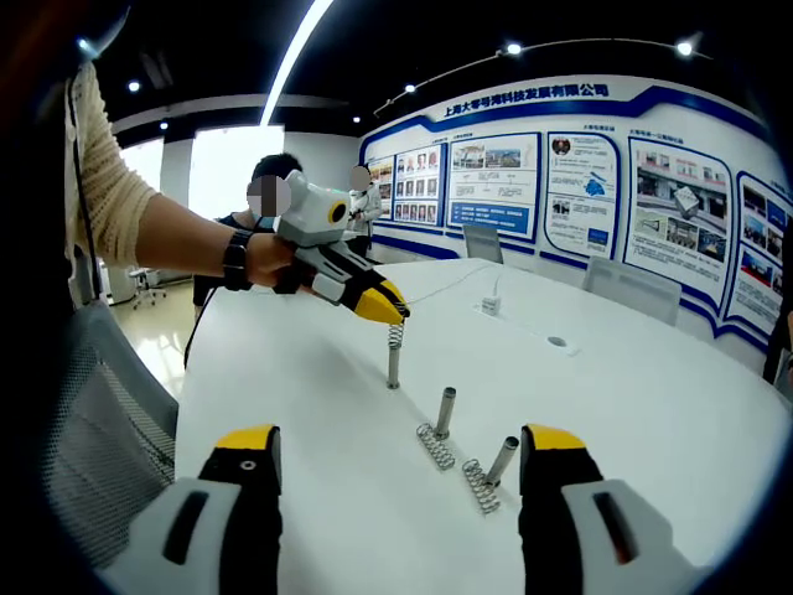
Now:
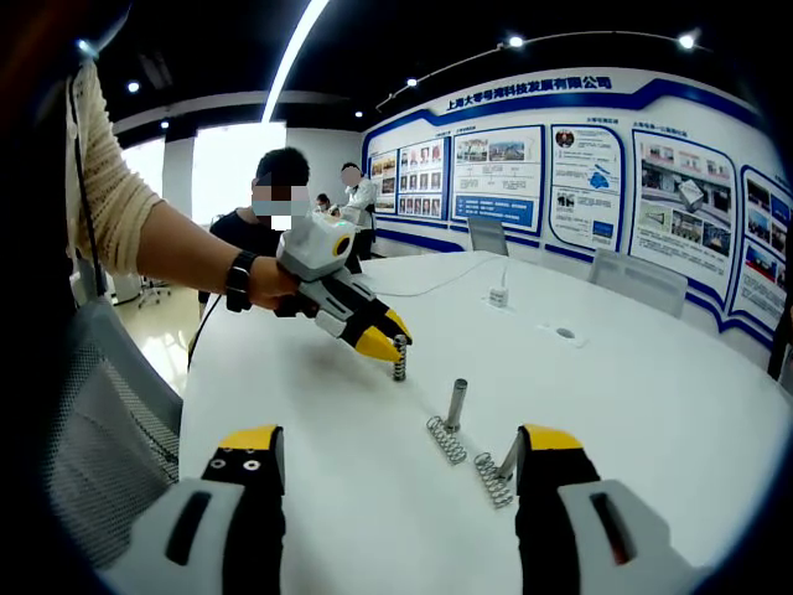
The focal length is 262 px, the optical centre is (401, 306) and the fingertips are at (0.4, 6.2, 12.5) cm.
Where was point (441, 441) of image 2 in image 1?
[430, 448]
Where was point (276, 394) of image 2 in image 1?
[272, 397]
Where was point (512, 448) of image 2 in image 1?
[499, 455]
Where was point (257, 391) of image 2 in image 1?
[253, 393]
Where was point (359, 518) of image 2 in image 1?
[351, 521]
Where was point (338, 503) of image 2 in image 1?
[331, 506]
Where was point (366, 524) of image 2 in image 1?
[357, 527]
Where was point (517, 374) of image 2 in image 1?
[507, 382]
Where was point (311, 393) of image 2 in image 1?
[307, 396]
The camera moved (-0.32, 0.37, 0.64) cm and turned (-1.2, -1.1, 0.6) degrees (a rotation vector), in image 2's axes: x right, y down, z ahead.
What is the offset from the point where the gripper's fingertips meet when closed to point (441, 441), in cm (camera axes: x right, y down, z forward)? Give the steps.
Match in image 1: (430, 448)
Lens distortion: too large to triangulate
Depth by eye ≈ 21.5 cm
Right of the camera ≈ 3.7 cm
Down from the camera ≈ 12.3 cm
From the fingertips = (right, down, depth) - fingertips = (3.7, 12.3, 21.5) - (0.4, 6.2, 12.5) = (3.3, 6.1, 9.0) cm
Would closing now pinch that exact spot? no
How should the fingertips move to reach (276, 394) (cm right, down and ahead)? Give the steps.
Match in image 1: (272, 397)
Lens distortion: too large to triangulate
Depth by eye ≈ 26.2 cm
Right of the camera ≈ -14.1 cm
Down from the camera ≈ 10.0 cm
From the fingertips = (right, down, depth) - fingertips = (-14.1, 10.0, 26.2) - (0.4, 6.2, 12.5) = (-14.5, 3.8, 13.7) cm
Would closing now pinch that exact spot? no
